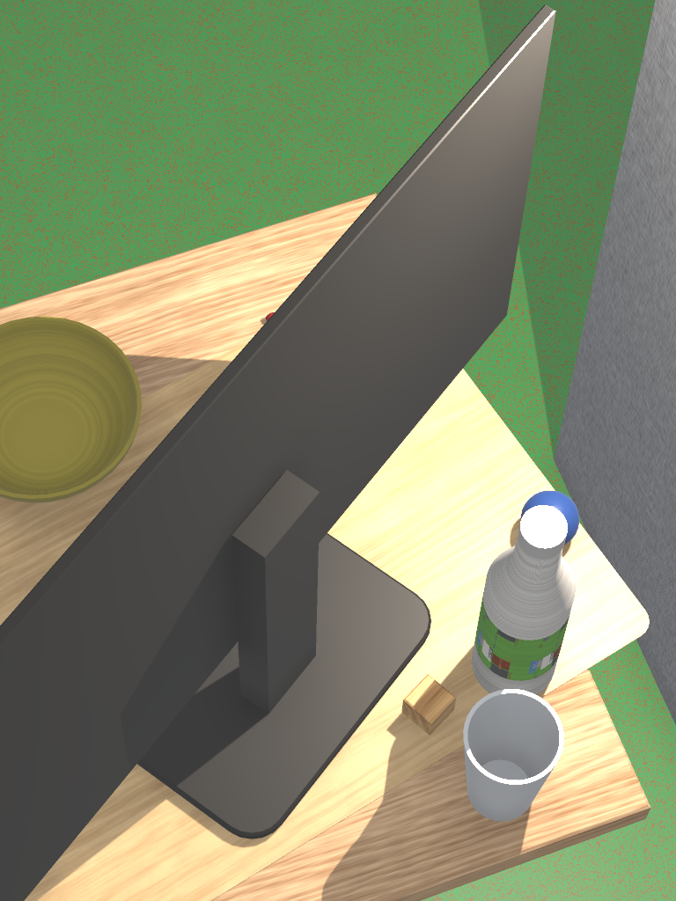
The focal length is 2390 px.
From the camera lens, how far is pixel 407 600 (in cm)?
171.9

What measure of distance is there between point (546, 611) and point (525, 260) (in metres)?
1.105

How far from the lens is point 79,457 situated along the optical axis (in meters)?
1.772

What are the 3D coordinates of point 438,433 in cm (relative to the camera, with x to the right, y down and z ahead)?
(7.6, -1.3, 179.1)

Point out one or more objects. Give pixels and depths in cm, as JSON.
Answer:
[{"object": "bottle", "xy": [525, 607], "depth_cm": 156.1}, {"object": "monitor", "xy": [254, 518], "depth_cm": 144.8}]

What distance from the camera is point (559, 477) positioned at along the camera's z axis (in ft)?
8.217

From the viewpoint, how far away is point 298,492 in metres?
1.457

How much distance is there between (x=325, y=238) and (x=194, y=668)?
0.448m

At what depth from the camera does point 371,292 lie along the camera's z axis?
1.406 meters

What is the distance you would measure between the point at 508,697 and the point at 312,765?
16.0cm

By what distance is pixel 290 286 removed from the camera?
6.058 ft

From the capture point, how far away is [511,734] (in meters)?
1.636

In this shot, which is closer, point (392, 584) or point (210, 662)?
point (210, 662)

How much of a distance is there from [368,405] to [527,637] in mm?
193

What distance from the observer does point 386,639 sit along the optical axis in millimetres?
1705

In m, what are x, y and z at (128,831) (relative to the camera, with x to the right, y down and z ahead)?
(-0.144, 0.263, 1.649)

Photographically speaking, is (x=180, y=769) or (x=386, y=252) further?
(x=180, y=769)
